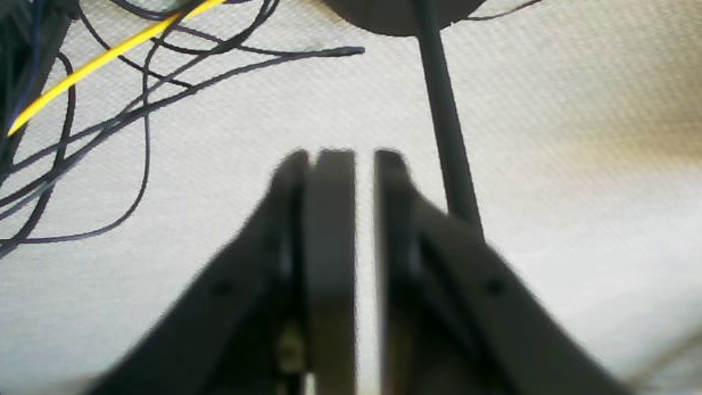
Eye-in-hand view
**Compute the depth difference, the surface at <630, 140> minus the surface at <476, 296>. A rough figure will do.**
0.82 meters.

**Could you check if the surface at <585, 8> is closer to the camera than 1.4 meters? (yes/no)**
Yes.

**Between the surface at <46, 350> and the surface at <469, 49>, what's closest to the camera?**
The surface at <469, 49>.

